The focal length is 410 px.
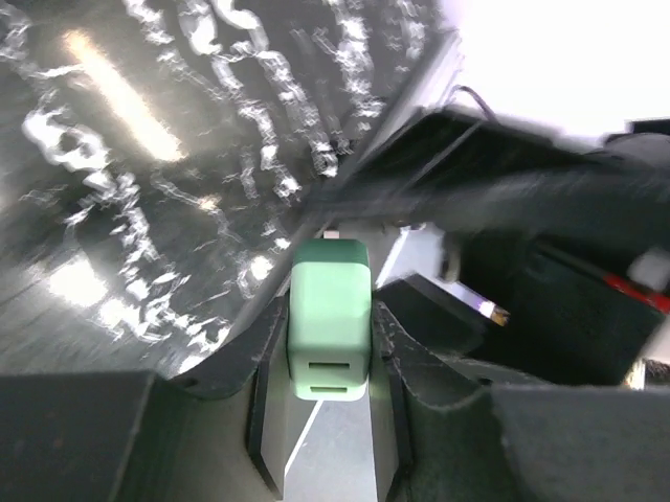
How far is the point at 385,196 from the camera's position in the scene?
0.466 feet

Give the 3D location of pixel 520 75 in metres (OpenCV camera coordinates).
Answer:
(0.326, -0.317, 0.715)

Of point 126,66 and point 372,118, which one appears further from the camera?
point 372,118

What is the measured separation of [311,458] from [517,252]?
389 millimetres

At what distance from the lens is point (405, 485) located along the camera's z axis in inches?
3.07

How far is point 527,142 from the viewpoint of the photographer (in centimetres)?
14.2

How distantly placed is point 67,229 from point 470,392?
0.25 metres

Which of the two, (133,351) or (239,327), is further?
(239,327)

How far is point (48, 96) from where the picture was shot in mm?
222

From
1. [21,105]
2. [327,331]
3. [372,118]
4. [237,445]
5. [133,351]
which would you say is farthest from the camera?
[372,118]

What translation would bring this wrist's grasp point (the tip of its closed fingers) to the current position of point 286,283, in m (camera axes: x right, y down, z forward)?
(-0.047, 0.009, 0.249)

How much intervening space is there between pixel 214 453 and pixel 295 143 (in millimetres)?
359

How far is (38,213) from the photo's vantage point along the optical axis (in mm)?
223

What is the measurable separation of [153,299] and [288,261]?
0.463 feet

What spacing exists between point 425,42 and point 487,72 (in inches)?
7.92

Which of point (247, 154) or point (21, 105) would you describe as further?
point (247, 154)

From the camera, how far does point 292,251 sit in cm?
40.0

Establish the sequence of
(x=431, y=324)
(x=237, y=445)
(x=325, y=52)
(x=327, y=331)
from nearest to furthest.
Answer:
(x=237, y=445)
(x=327, y=331)
(x=431, y=324)
(x=325, y=52)

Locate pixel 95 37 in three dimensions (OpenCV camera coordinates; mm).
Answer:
(-142, -129, 238)

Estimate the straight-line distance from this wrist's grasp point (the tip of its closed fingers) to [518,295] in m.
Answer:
0.08

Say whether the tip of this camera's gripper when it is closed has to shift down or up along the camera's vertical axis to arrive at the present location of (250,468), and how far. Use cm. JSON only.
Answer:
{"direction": "down", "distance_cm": 1.9}

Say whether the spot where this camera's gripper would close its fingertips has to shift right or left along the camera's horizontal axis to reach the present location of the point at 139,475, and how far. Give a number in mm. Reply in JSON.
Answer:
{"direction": "left", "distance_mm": 17}

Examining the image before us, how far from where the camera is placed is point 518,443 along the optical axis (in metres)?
0.04

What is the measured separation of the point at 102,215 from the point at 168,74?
107 millimetres

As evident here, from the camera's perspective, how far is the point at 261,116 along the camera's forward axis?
1.146 ft

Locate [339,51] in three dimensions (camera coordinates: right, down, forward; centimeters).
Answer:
(0.3, -21.5, 42.9)

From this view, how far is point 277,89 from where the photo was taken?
36.2 centimetres
